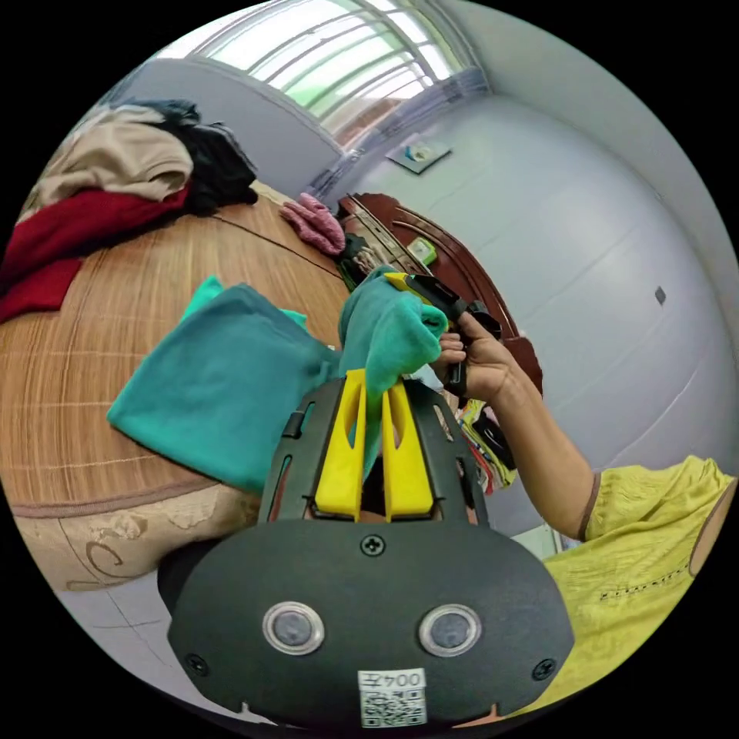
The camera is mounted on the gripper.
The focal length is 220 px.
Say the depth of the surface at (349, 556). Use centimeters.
4.3 centimeters.
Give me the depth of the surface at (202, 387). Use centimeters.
Estimated at 22.2 centimeters.
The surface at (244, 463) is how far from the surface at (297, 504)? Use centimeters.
I'd say 21.8 centimeters.
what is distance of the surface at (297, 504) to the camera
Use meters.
The camera is 0.059 meters from the surface at (297, 504).
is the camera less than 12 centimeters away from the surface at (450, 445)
yes
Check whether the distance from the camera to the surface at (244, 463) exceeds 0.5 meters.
no
